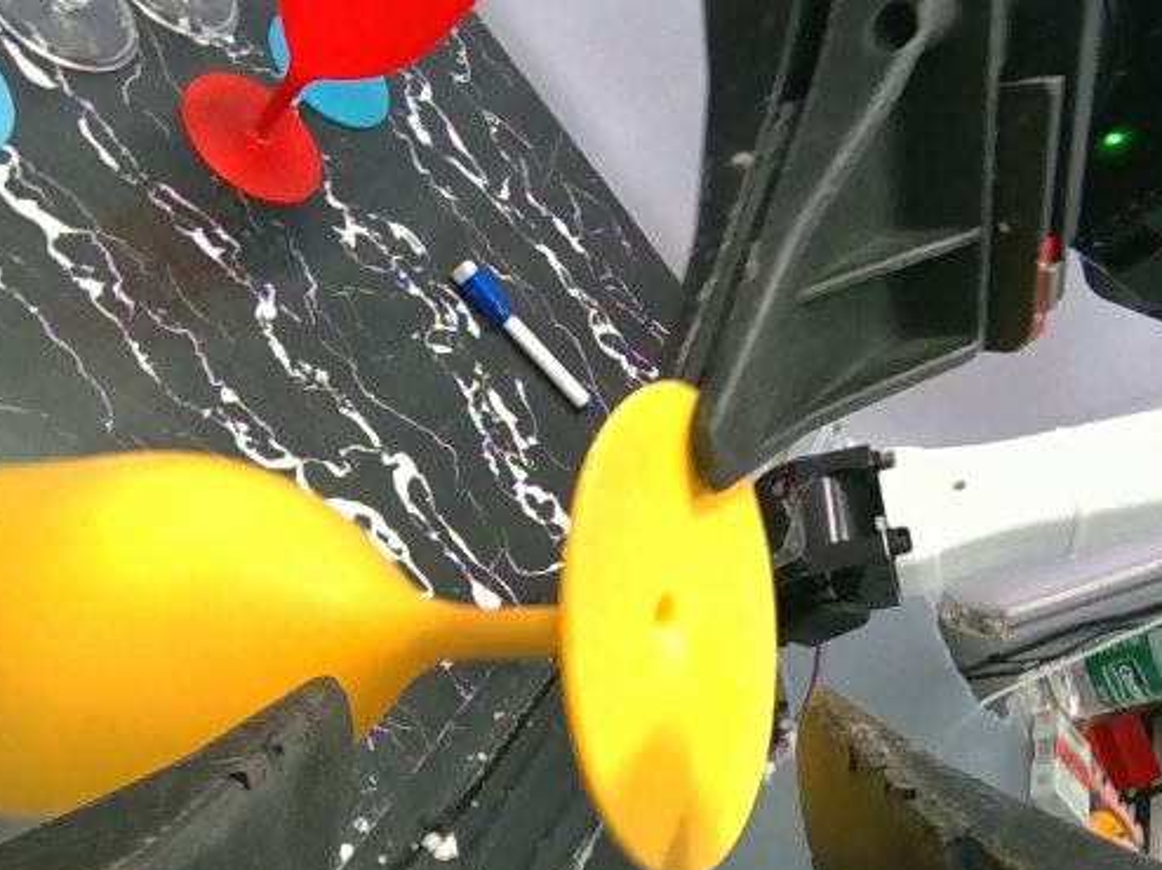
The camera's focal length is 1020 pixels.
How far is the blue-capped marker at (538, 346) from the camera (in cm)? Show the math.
True size: about 10.7 cm
Edges: (459, 267), (589, 397)
Size in the image = sqrt((589 - 459)^2 + (397 - 267)^2) = 184 px
Depth = focal length * true size / size in the image = 1020 * 10.7 / 184 = 59.3 cm
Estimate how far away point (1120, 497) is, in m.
0.471
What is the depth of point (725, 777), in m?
0.166
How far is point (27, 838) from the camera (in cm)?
8.6
